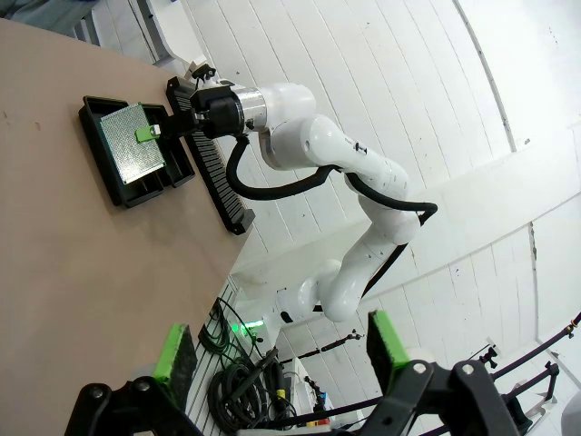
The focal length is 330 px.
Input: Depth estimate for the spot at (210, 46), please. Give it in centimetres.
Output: 192.0 cm
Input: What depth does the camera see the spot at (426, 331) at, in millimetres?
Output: 2321 mm
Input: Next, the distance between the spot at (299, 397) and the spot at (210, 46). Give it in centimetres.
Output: 206.4 cm
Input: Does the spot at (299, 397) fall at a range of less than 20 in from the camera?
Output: no
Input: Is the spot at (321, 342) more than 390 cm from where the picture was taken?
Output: no
